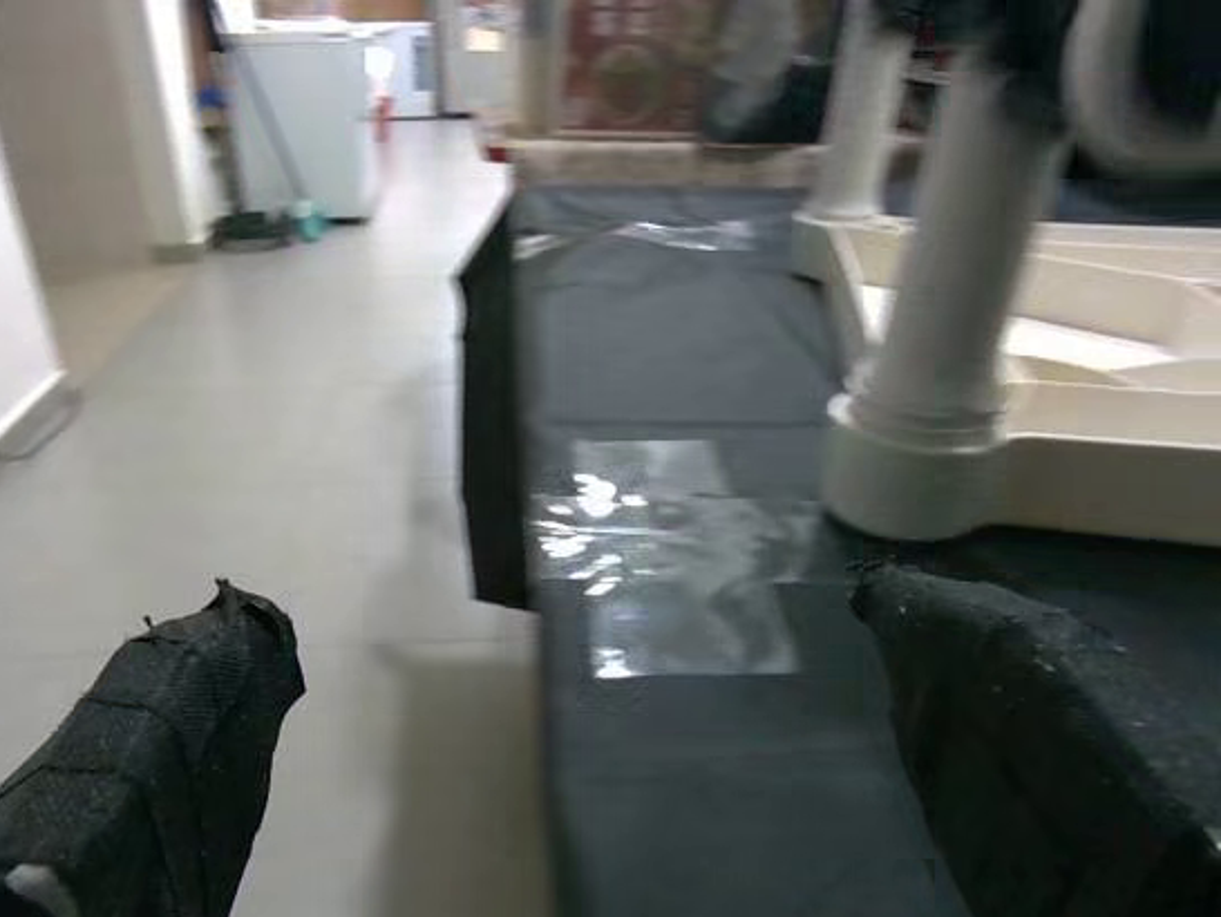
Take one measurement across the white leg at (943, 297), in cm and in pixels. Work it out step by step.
Real size ≈ 14.6 cm
Opposite edges: (895, 538), (990, 69)
Size in the image = √((990 - 895)² + (538 - 69)²) = 479 px
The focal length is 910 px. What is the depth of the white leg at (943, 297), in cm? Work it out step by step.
Depth = focal length · real size / size in the image = 910 · 14.6 / 479 = 27.7 cm
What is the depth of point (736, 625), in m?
0.273
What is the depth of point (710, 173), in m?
1.146
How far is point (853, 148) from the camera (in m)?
0.562
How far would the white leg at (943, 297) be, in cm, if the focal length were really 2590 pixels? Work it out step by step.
Depth = focal length · real size / size in the image = 2590 · 14.6 / 479 = 78.9 cm
